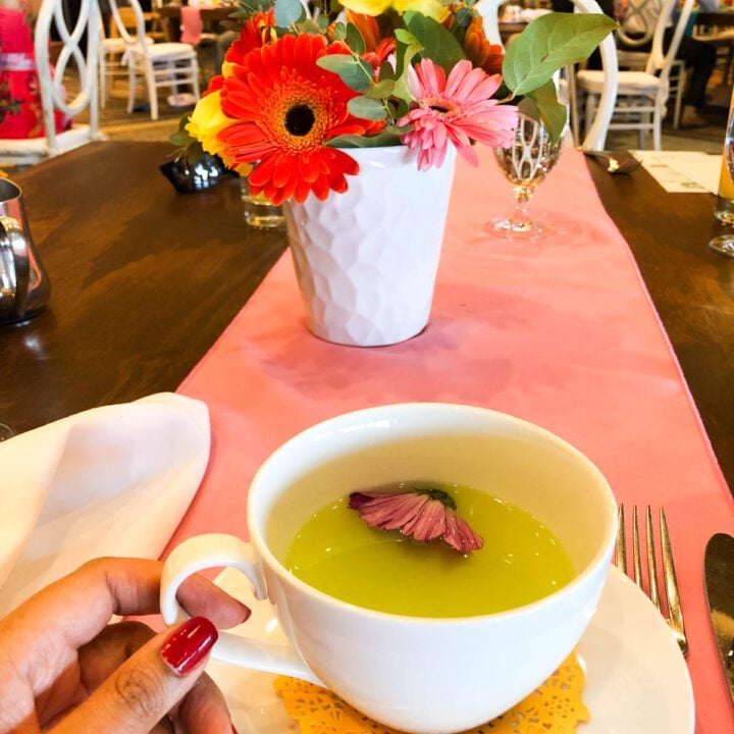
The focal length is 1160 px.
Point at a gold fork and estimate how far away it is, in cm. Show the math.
Position in the image: (652, 569)
Edge pixels: (623, 505), (687, 651)
Apparent size = sqrt((687 - 623)^2 + (651 - 505)^2) = 159 px
Physical size: about 5.1 cm
Depth = focal length * physical size / apparent size = 1160 * 5.1 / 159 = 37.2 cm
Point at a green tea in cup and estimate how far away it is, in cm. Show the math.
Position in the image: (431, 563)
Edge pixels: (284, 559), (572, 565)
Apparent size = sqrt((572 - 284)^2 + (565 - 559)^2) = 288 px
Physical size: about 8.9 cm
Depth = focal length * physical size / apparent size = 1160 * 8.9 / 288 = 35.8 cm
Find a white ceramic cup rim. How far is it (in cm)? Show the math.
Position in the image: (421, 620)
Edge pixels: (250, 501), (614, 531)
Apparent size = sqrt((614 - 250)^2 + (531 - 501)^2) = 365 px
Physical size: about 10.1 cm
Depth = focal length * physical size / apparent size = 1160 * 10.1 / 365 = 32.1 cm
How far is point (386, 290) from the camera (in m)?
0.510
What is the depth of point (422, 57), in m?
0.462
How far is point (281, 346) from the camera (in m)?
0.528
